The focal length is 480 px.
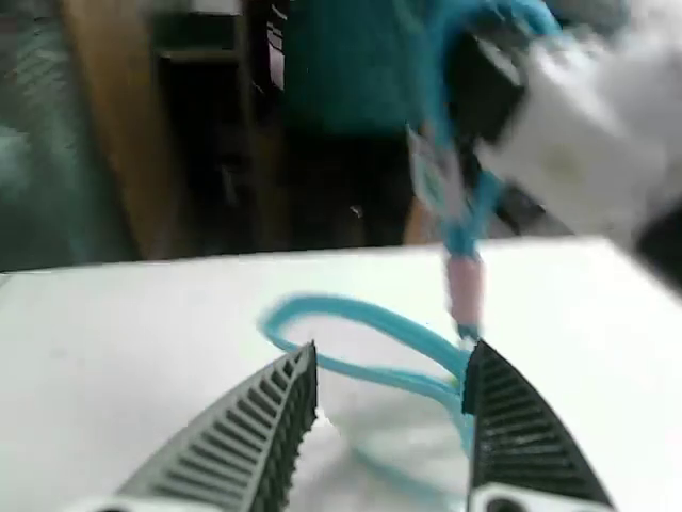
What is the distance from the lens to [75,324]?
0.560m

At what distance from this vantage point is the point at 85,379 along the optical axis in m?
0.497

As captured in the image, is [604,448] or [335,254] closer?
[604,448]

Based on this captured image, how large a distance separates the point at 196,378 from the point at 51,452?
0.452 feet

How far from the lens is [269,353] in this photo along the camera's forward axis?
50.3 centimetres

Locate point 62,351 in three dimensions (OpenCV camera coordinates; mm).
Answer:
(-304, 101, 529)

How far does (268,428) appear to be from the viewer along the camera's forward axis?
0.099 meters

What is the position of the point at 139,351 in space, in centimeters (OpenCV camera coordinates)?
(-21.7, 9.9, 52.0)

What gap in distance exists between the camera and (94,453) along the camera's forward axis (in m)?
0.431

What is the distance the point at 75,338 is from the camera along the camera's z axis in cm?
54.2

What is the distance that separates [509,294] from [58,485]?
47.7cm

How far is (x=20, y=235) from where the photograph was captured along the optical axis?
3.225ft

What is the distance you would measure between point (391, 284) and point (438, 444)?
8.14 inches

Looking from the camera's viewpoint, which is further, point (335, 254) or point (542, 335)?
point (335, 254)

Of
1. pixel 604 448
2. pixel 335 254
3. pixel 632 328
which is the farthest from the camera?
pixel 335 254

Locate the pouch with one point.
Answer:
(368, 336)

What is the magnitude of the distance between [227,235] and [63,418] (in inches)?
59.52

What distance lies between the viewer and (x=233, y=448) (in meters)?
0.092
